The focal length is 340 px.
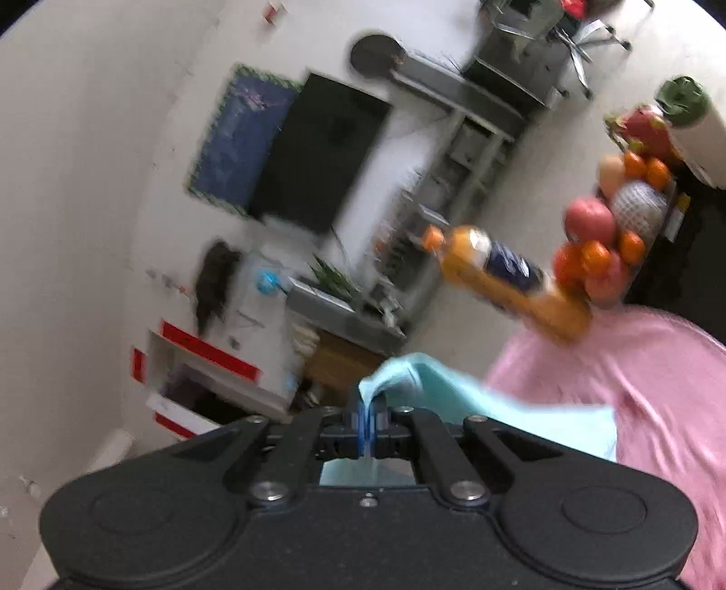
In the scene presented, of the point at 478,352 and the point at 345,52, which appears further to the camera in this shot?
the point at 345,52

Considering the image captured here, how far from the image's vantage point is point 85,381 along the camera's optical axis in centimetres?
239.9

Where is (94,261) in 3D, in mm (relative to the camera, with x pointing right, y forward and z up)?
(-2262, 2064, 431)

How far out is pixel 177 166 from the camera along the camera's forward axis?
223.0cm

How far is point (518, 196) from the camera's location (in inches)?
68.31

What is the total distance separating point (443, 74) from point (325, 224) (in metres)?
1.38

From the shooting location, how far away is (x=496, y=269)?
42.8 centimetres

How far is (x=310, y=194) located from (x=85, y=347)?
8.190ft

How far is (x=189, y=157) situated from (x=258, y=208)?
2.517 feet

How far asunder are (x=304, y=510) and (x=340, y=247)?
2495 mm

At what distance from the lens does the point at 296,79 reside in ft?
6.43

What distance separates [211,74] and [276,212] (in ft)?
4.29

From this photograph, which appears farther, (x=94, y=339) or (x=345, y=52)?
(x=94, y=339)

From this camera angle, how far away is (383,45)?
1802mm

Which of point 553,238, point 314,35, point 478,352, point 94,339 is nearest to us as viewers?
point 553,238

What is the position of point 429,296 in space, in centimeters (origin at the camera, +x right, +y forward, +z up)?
(44.1, 251.1, 13.2)

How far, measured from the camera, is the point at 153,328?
2.85m

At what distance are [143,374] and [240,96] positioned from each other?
9.754 ft

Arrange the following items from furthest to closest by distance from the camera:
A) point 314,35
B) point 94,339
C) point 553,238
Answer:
point 94,339 → point 314,35 → point 553,238

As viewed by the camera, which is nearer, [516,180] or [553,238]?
[553,238]

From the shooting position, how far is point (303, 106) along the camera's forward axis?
6.686 ft

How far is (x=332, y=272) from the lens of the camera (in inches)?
97.66

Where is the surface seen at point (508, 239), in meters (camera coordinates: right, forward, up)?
(0.747, 1.684, 0.400)
